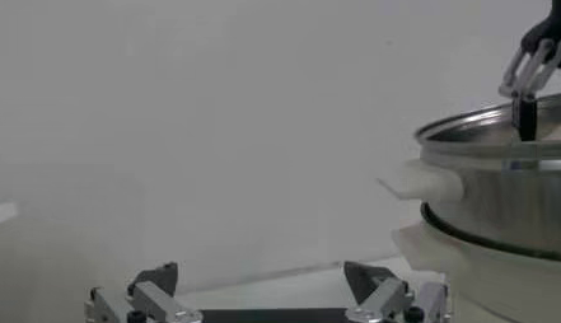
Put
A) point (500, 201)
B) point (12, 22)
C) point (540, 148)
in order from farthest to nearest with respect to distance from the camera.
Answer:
point (12, 22)
point (500, 201)
point (540, 148)

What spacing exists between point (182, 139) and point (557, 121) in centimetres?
47.9

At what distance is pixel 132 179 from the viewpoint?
2.142 feet

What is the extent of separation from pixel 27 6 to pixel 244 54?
0.345m

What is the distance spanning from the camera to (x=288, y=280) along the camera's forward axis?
0.654m

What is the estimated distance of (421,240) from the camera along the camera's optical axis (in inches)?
14.32

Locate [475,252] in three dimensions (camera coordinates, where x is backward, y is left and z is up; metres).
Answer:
(-0.313, -0.139, -0.066)

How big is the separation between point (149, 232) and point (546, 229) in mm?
554

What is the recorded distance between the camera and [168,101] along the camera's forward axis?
0.634 m

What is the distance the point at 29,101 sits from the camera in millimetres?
631

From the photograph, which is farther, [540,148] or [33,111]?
[33,111]

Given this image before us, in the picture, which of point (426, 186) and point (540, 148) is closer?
point (540, 148)

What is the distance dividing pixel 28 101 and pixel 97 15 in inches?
6.94

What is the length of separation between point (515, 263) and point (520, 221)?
1.19 inches

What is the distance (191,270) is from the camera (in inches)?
26.68

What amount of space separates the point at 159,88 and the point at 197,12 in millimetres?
127

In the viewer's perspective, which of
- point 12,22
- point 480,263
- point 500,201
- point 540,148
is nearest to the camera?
point 540,148

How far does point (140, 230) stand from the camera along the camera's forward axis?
2.185 ft

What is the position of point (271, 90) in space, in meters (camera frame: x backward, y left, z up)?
(-0.634, 0.015, 0.106)

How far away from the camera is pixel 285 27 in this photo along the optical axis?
62.0cm

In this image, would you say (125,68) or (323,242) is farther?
(323,242)

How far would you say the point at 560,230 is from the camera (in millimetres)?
261

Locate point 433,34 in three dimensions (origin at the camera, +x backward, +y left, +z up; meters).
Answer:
(-0.625, -0.216, 0.181)
